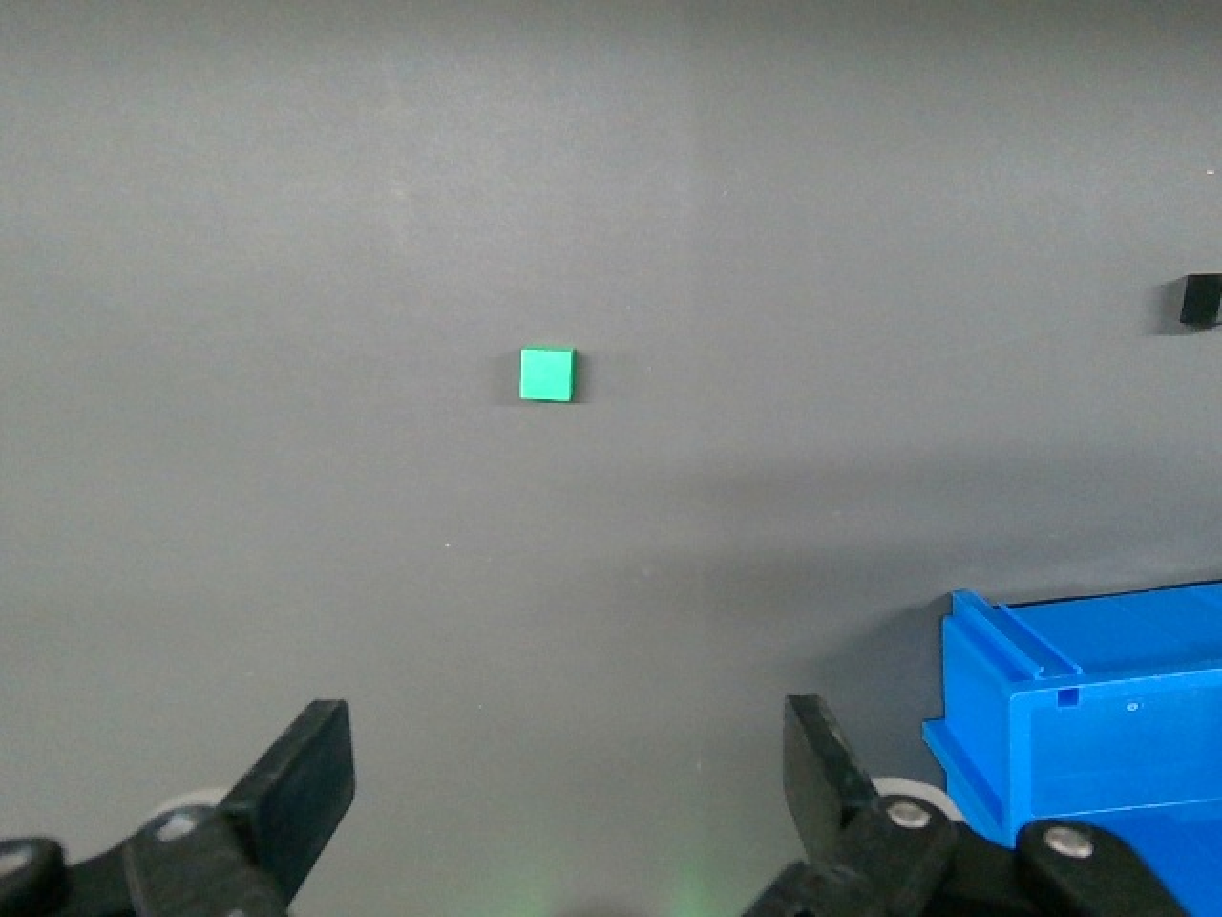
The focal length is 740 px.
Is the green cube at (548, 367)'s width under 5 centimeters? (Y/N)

Y

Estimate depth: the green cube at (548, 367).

52.4 centimeters

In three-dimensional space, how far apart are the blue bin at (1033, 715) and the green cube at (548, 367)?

38.4 centimeters

